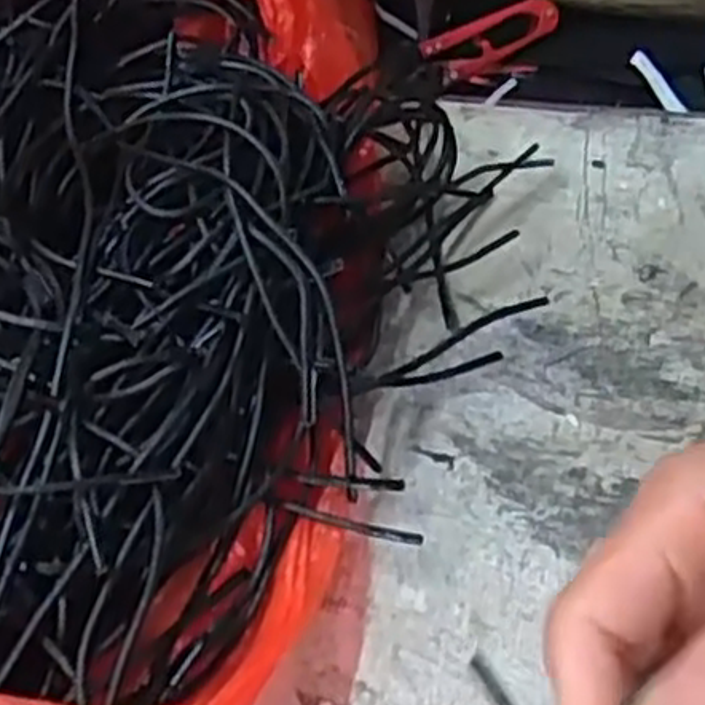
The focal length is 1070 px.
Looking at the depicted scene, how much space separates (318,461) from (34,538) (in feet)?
0.263

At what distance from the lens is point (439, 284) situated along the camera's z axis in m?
0.364

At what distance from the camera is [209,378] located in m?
0.313

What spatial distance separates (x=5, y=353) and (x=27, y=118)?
0.103 m

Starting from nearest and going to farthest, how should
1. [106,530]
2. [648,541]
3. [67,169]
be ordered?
1. [648,541]
2. [106,530]
3. [67,169]

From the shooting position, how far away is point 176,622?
0.302 metres

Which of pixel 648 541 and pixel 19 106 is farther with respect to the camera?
pixel 19 106

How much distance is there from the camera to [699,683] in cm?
19.1

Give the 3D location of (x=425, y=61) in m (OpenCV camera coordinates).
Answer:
(0.032, -0.128, 0.459)

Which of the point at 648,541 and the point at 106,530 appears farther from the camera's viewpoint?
the point at 106,530

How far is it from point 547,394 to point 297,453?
7.9 centimetres

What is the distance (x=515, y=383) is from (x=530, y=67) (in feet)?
0.616

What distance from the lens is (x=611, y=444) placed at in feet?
1.062

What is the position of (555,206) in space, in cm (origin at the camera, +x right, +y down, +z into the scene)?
(7.5, -5.4, 38.5)

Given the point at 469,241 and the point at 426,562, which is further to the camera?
the point at 469,241

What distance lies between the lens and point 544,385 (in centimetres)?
34.0

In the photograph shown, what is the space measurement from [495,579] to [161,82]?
0.211m

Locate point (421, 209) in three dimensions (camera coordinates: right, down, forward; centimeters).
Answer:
(2.5, -5.2, 38.5)

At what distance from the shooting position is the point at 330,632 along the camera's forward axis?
30.5 cm

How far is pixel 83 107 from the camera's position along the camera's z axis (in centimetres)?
38.2

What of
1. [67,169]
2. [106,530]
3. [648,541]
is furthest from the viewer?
[67,169]

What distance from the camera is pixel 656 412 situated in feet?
1.077

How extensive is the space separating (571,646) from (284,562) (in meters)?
0.109
